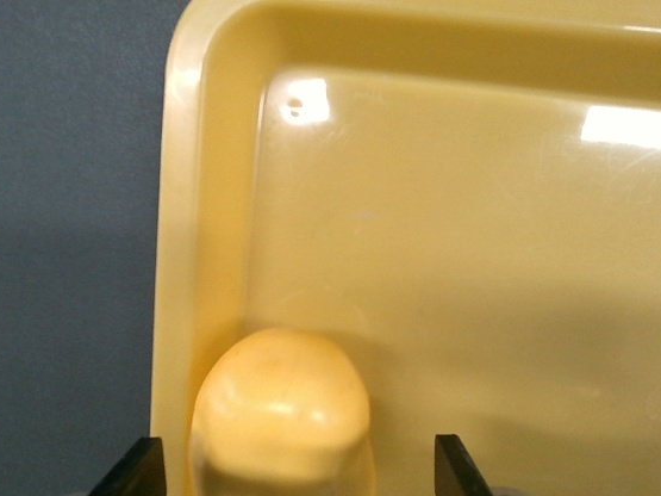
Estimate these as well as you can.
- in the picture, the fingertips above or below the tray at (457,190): below
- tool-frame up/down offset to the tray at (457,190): 99 mm up
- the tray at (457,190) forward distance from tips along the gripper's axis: 15 mm
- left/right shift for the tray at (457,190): 58 mm right
